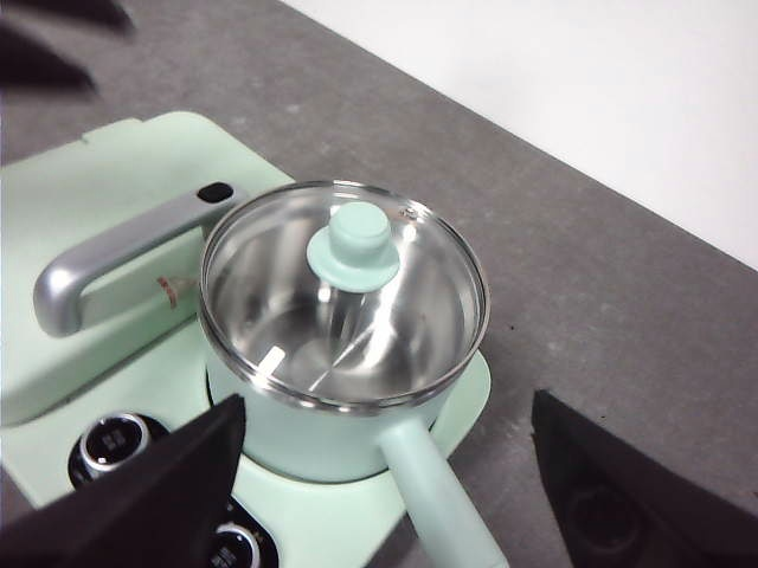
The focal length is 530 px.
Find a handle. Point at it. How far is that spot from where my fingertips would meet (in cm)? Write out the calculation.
Where the fingertips would meet: at (392, 410), depth ≈ 12.3 cm
Handle: at (59, 286), depth ≈ 28.4 cm
Ahead = object depth - fingertip depth = 28.4 - 12.3 = 16.1 cm
Right of the fingertips ≈ -17.5 cm
Down from the fingertips ≈ -2.7 cm
Straight-line distance = √(ahead² + right² + down²) = √(16.1² + (-17.5)² + (-2.7)²) = 23.9 cm
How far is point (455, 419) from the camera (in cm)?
35.4
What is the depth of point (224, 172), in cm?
41.9
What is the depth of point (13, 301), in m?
0.307
